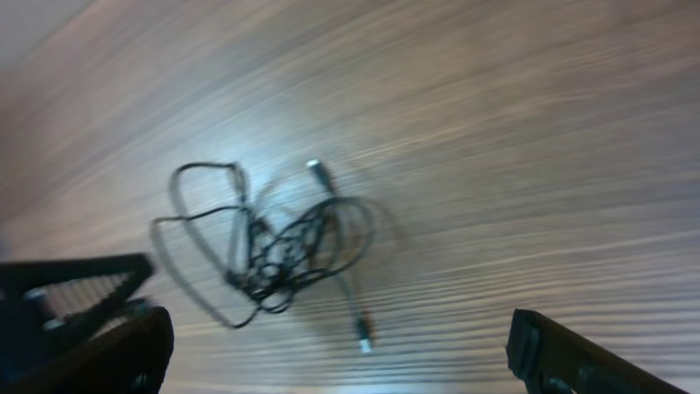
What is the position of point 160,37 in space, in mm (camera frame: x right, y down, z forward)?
(-263, -224, 497)

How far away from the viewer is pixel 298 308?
39.9cm

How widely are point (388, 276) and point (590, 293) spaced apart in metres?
0.171

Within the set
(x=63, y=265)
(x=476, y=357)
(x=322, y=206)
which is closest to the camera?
(x=63, y=265)

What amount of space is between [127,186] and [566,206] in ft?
1.822

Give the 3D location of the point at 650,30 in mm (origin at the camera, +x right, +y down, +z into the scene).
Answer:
(235, -128, 272)

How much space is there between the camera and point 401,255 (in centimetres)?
35.1

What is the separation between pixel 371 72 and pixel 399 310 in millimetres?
242

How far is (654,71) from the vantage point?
27.0 centimetres

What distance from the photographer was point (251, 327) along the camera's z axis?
42.6 centimetres

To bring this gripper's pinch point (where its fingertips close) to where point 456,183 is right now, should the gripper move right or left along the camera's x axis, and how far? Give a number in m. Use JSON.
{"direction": "right", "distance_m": 0.103}

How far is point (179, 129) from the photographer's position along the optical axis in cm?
47.8

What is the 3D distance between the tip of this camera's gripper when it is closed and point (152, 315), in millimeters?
48

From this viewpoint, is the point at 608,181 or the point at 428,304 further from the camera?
the point at 428,304

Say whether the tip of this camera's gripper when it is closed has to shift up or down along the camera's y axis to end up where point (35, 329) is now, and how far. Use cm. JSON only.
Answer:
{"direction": "down", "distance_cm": 3.5}

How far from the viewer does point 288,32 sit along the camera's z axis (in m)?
0.408

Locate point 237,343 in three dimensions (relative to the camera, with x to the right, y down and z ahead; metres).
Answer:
(-0.133, 0.180, 0.433)

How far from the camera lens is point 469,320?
32.5 cm

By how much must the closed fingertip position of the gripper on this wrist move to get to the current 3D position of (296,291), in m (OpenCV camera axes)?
(-0.055, 0.072, 0.305)

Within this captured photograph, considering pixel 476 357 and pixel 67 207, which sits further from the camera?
pixel 67 207

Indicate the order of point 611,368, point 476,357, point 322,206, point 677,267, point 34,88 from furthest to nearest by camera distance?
point 34,88 > point 322,206 > point 476,357 > point 677,267 > point 611,368

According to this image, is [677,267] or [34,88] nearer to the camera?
[677,267]

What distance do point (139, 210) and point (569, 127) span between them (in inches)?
21.12

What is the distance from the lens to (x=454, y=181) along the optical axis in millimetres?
331

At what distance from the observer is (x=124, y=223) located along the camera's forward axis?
52.3 centimetres

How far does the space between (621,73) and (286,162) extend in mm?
321

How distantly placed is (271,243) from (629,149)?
1.152 feet
